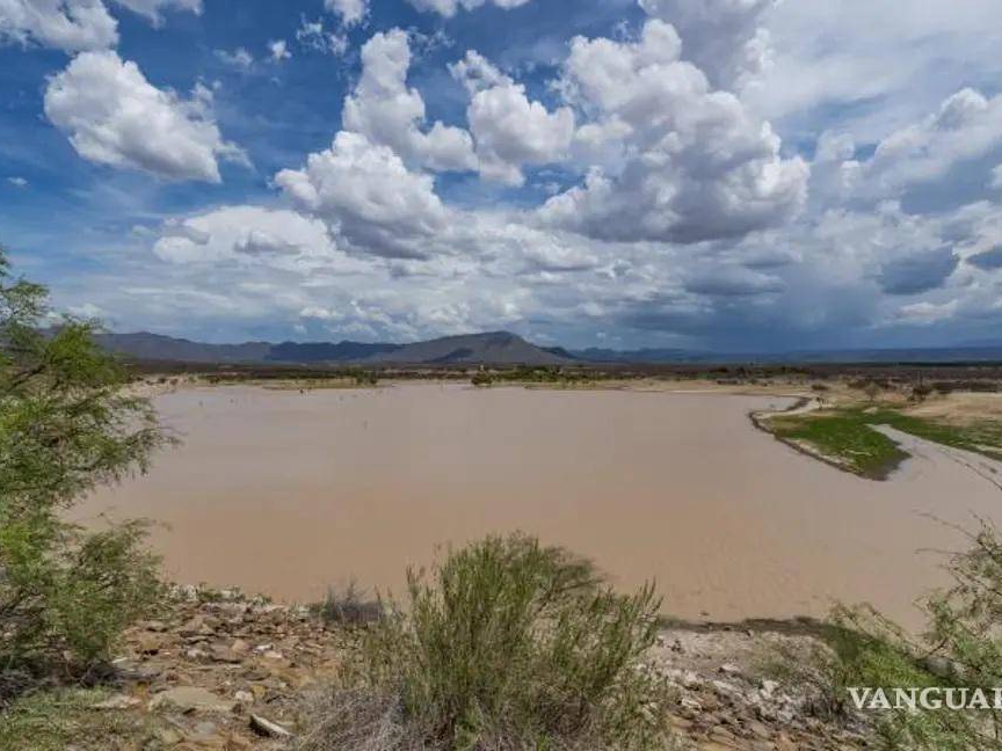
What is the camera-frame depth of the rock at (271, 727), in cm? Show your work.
Edge pixels: (249, 717), (292, 735)
Actual size across the view ≈ 31.0 cm
Apparent size = √((292 − 249)² + (735 − 717)²) = 47 px
Focal length ≈ 680 px
Distance from the camera = focal length × actual size ÷ apparent size = 680 × 31.0 ÷ 47 = 448.5 cm
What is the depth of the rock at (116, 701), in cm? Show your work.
Edge pixels: (92, 703), (141, 703)
Actual size across the view ≈ 33.9 cm
Apparent size = 141 − 92 = 49 px
Distance from the camera = focal length × actual size ÷ apparent size = 680 × 33.9 ÷ 49 = 470.4 cm
